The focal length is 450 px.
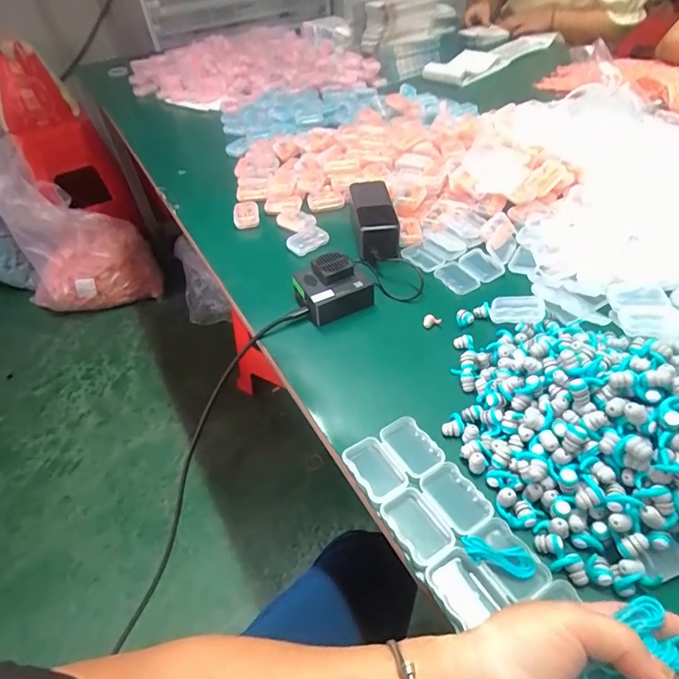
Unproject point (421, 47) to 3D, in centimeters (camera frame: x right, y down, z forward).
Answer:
(19.3, -68.9, 105.3)

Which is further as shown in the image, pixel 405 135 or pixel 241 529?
pixel 241 529

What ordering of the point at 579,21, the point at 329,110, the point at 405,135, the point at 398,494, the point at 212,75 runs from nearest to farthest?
the point at 398,494, the point at 405,135, the point at 329,110, the point at 212,75, the point at 579,21

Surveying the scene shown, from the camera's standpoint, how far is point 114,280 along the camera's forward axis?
1694mm

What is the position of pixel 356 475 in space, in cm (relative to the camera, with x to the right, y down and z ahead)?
(1.4, 11.3, 37.2)

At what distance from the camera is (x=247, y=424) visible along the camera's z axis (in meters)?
1.285

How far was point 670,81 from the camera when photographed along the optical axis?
3.007 ft

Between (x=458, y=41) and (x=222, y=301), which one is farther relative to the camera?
(x=222, y=301)

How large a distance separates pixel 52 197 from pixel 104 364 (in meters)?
0.766

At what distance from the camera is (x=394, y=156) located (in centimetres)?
73.8

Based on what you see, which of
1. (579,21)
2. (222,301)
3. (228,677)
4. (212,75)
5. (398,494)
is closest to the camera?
(228,677)

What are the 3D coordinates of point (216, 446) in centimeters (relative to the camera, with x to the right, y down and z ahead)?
(-34.0, 29.7, 123.8)

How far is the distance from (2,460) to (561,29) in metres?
2.019

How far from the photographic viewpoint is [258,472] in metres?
1.186

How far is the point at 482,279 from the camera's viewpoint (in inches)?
21.66

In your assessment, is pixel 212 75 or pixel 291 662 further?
pixel 212 75

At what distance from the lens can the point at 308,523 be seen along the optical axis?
107.9 cm

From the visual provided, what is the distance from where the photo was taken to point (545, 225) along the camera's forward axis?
598mm

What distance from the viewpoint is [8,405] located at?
5.037 ft

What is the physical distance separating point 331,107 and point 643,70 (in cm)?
68.5

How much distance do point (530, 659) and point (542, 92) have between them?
1.078m

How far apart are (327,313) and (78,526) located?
3.468ft

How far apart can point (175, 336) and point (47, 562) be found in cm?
75.6
